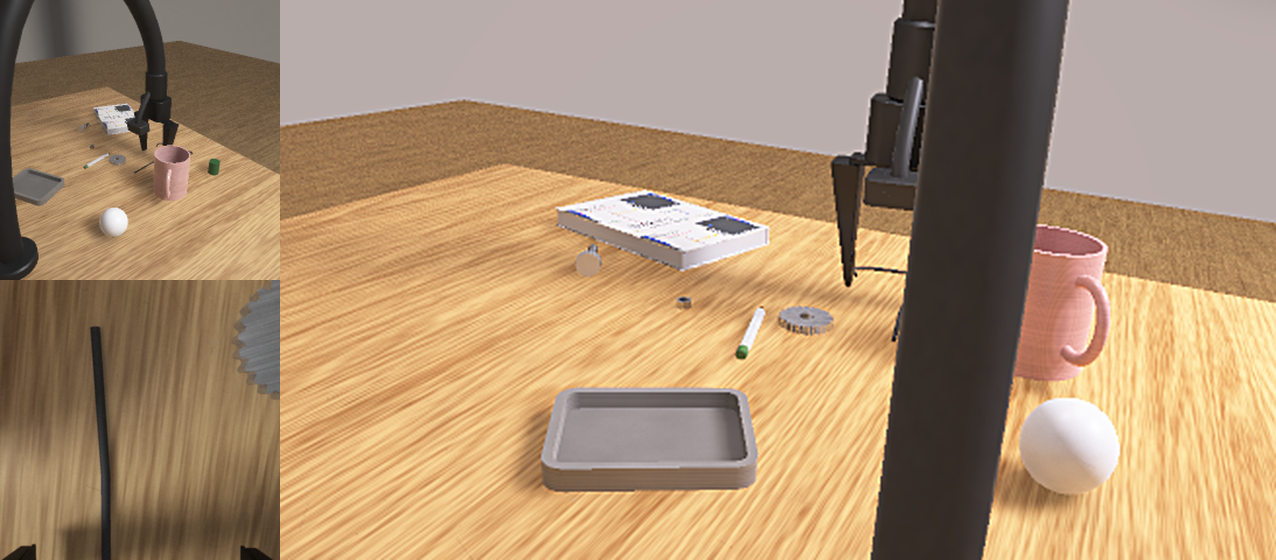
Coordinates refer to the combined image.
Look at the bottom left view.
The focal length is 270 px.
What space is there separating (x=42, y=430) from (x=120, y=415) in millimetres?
33

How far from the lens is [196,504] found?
112 millimetres

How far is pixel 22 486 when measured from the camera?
0.361 ft

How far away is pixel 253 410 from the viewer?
0.360ft

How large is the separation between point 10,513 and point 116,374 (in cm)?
7.4

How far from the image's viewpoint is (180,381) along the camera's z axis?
108mm

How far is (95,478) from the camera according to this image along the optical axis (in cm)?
11.0

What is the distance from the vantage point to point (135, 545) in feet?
0.372

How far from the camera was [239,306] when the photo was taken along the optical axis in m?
0.106

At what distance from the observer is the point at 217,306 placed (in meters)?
0.106

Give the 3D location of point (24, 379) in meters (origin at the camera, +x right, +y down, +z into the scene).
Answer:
(-0.047, -0.017, 0.106)

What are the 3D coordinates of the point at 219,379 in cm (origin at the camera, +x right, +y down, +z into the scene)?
(3.2, -1.6, 10.8)

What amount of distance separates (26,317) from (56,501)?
7.6cm

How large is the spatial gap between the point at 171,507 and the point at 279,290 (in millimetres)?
93
